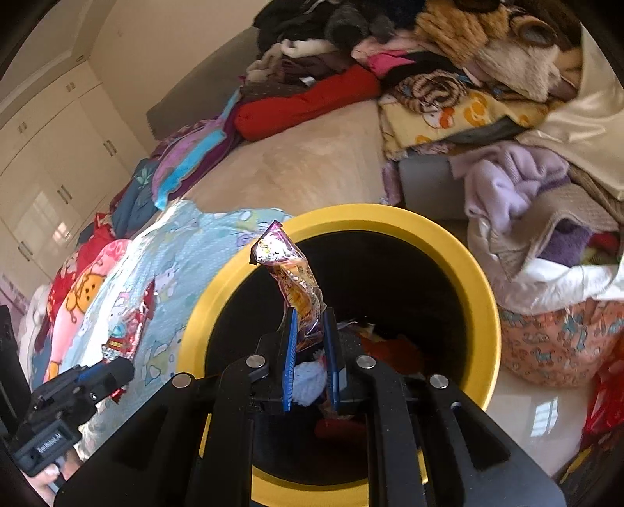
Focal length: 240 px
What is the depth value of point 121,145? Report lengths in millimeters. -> Close to 2042 millimeters.
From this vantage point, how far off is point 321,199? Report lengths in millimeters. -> The camera is 436 millimeters from point 321,199.
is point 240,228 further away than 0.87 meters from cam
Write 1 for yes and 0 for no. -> 0
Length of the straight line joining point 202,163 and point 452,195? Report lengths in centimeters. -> Approximately 83.1 centimeters.
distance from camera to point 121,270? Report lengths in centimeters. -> The camera is 54.7 centimeters from point 121,270.
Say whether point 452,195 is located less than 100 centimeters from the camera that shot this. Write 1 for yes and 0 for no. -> 1
